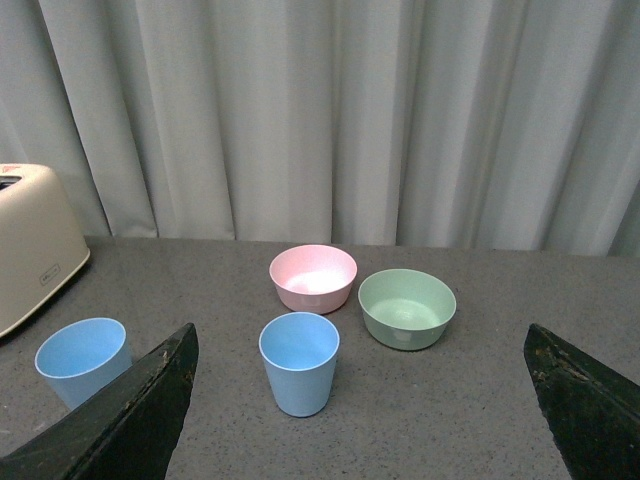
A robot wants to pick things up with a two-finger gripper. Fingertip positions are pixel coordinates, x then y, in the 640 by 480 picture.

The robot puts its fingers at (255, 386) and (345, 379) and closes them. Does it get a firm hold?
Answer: Yes

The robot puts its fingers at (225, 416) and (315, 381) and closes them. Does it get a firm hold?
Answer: No

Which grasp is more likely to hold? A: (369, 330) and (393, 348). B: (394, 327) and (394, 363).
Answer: B

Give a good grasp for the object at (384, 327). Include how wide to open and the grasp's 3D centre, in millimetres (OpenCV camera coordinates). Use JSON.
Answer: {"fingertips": [[358, 320], [406, 360]], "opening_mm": 84, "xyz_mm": [72, 113, 475]}

